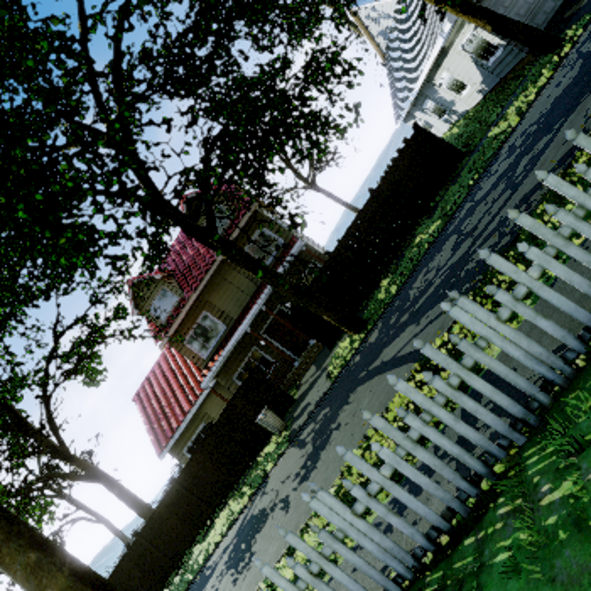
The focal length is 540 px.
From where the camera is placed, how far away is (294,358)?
1033 inches

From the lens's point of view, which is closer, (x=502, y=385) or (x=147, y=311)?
(x=502, y=385)

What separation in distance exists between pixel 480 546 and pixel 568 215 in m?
2.54

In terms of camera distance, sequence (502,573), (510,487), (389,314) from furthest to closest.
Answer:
(389,314) > (510,487) > (502,573)

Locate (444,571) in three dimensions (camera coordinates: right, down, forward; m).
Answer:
(1.09, 2.06, 4.49)

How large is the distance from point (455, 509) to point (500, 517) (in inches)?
21.3

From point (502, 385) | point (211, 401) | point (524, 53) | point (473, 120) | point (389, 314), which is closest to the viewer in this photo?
point (502, 385)

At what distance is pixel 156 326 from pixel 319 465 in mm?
15548

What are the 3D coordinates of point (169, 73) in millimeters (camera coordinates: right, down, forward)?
(-4228, -7441, 17038)

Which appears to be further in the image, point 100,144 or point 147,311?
point 147,311

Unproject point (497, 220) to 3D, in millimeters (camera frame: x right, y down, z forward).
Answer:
(3728, -1475, 10609)

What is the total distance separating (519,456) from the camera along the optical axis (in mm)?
4558

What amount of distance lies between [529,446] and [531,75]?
16353 millimetres

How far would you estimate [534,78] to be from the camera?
54.3ft

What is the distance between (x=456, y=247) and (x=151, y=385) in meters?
22.5

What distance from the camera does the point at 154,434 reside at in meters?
28.6

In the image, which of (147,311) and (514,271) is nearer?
(514,271)

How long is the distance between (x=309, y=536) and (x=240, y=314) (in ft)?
58.4

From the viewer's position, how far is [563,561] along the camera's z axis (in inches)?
132

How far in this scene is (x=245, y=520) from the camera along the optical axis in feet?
50.8

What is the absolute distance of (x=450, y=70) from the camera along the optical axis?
956 inches

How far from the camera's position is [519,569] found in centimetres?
366

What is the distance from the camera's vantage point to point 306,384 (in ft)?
70.2
